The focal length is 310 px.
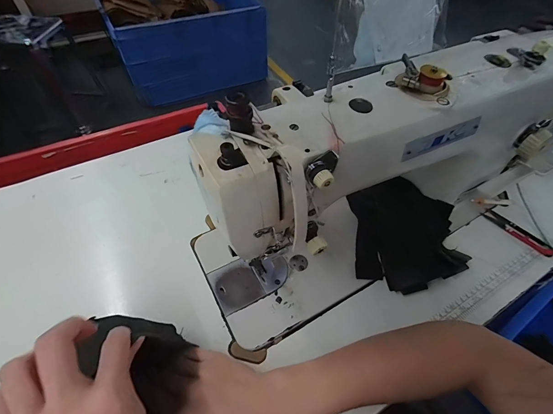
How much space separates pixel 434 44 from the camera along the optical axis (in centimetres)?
66.8

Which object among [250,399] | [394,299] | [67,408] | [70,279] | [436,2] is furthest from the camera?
[436,2]

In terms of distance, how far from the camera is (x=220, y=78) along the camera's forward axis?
2.20 meters

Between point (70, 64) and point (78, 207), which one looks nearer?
point (78, 207)

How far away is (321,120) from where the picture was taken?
0.25m

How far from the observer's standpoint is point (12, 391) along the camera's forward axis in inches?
7.43

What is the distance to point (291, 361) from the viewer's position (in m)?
0.34

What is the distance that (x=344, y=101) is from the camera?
273 millimetres

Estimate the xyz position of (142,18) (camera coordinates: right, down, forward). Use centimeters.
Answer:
(-78.6, -111.8, 190.2)

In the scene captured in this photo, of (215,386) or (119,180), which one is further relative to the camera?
(119,180)

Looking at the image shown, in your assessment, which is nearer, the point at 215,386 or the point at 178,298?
the point at 215,386

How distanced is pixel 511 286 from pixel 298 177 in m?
0.39

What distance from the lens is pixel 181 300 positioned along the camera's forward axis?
398 millimetres

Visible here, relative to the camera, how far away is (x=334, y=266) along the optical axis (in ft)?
1.37

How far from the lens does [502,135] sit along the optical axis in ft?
1.34

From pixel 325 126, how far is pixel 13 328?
0.44m

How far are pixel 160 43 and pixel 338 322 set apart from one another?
6.694 ft

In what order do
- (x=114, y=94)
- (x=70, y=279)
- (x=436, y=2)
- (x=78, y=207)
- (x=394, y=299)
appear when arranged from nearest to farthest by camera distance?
(x=394, y=299), (x=70, y=279), (x=78, y=207), (x=436, y=2), (x=114, y=94)

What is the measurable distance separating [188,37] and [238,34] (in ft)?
1.11

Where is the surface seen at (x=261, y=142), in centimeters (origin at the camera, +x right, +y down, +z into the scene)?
(-1.0, -4.8, 23.3)

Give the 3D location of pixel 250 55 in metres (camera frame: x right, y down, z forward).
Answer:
(-0.178, -1.070, 2.202)

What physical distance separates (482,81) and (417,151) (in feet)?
0.36

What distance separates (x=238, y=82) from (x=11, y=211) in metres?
2.01
